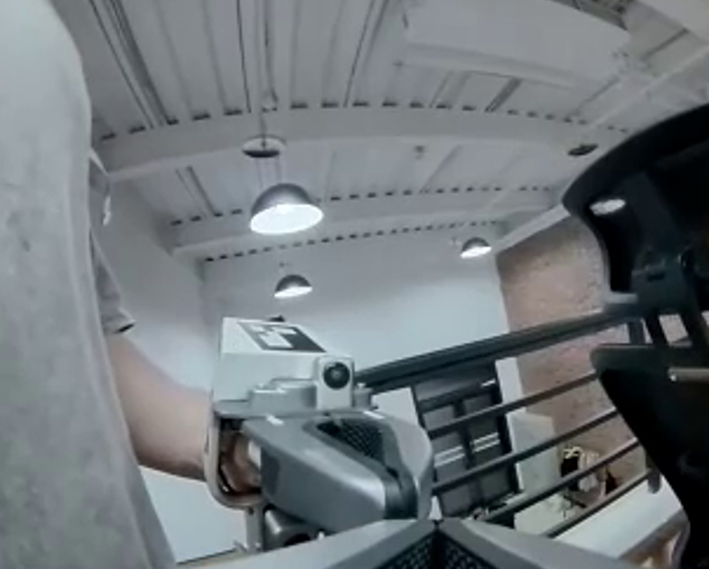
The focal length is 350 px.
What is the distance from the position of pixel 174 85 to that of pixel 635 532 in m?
3.729

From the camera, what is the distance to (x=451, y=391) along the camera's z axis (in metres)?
6.743

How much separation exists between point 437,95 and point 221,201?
2.610m

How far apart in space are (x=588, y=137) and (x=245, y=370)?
444.6 centimetres

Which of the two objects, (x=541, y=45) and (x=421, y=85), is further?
(x=421, y=85)

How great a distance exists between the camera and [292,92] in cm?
269.5

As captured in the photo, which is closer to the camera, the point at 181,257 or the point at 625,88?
the point at 625,88

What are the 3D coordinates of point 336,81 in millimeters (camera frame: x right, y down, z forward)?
(-181, -1539, 2650)

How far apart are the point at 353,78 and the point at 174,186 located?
2132mm

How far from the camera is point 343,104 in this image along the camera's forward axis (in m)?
2.940

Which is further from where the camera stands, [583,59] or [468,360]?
[583,59]

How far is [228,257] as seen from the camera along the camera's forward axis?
6.103m

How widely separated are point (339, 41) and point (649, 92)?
8.190ft

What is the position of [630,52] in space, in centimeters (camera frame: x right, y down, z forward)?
(213.4, -209.7, 223.6)

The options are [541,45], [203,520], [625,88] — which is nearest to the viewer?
[541,45]

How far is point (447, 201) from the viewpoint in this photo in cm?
510.5

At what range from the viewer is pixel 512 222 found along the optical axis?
6.356 meters

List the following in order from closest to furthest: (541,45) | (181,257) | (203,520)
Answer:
(541,45) < (203,520) < (181,257)

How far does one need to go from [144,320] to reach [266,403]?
12.918 ft

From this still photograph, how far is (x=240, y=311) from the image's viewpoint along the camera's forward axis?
5.991 m

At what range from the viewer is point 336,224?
491.8 centimetres

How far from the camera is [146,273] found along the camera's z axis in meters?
3.730

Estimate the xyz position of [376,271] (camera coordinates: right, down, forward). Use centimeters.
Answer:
(38.8, -23.7, 641.9)
